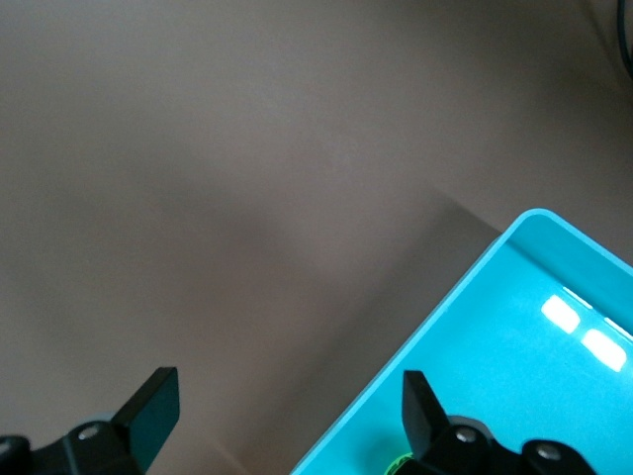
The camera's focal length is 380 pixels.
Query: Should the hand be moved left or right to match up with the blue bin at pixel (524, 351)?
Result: Right.
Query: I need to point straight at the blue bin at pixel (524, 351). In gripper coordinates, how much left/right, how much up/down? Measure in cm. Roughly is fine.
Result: Right: 19 centimeters; down: 6 centimeters.
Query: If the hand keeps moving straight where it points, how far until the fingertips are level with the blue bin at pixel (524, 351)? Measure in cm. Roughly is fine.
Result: 16 centimeters.
